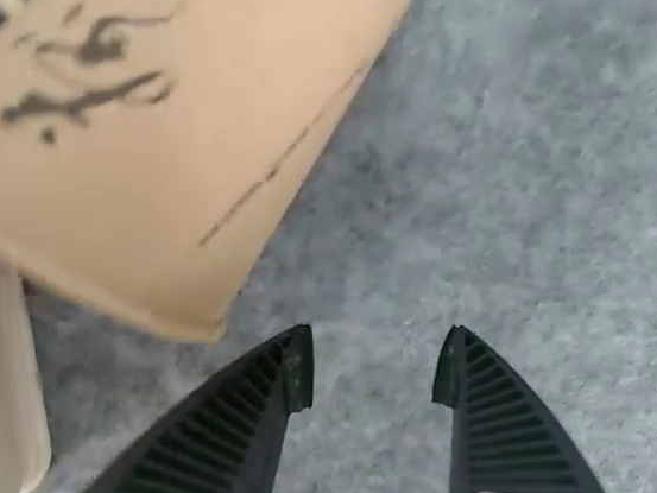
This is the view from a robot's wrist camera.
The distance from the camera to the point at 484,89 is 17 cm.
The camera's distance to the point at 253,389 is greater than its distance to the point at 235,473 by 2 cm.
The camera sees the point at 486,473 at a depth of 9 cm.
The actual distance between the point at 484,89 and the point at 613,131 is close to 5 cm.
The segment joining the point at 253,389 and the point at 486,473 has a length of 5 cm.
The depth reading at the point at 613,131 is 18 cm.
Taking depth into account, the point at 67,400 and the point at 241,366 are 9 cm apart.
